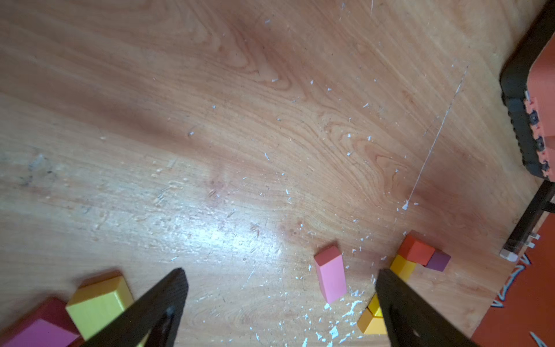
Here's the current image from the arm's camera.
To move the view from the magenta block seen at column 330, row 269 over to the small red block seen at column 415, row 249, should the frame pan left or right?
Options: left | right
Answer: right
If a grasp were aimed at the exact centre of this view, on which side of the gripper would the small red block seen at column 415, row 249 be, right or left?
Options: right | left
Answer: right
